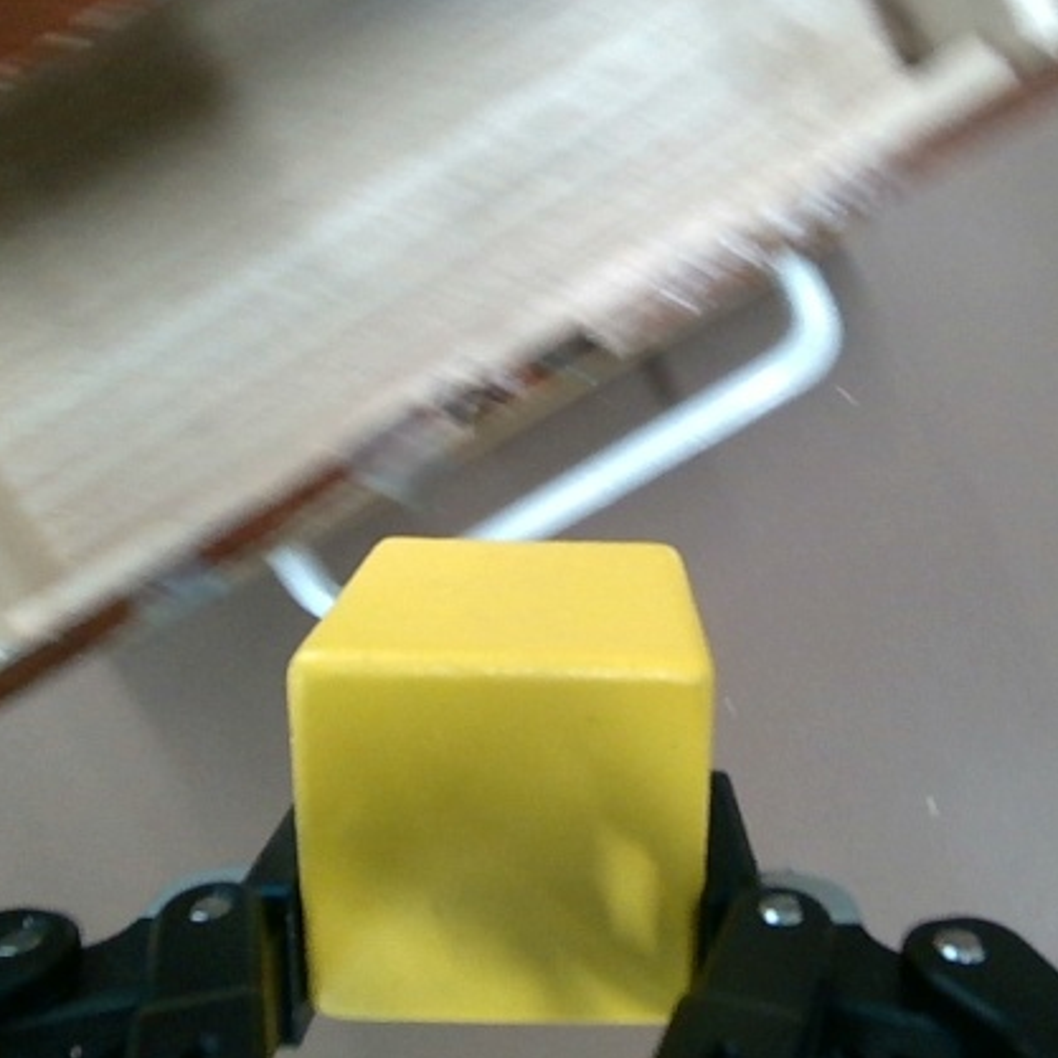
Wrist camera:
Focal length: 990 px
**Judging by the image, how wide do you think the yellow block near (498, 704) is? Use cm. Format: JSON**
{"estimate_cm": 5.0}

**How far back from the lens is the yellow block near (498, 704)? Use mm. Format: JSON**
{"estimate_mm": 118}

